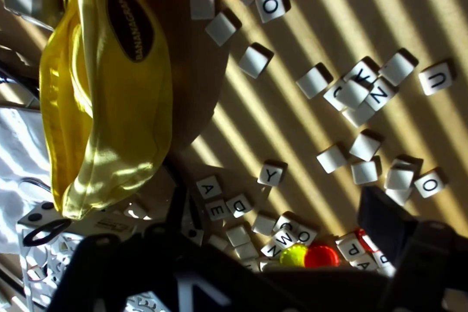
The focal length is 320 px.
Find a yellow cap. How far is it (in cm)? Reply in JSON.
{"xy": [293, 255], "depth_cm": 30.0}
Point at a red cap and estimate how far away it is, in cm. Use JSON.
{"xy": [322, 256], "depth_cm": 29.6}
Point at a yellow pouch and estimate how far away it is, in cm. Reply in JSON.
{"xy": [128, 108], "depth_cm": 23.7}
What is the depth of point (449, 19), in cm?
23.0
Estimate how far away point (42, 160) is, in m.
0.307
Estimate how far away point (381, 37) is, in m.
0.238
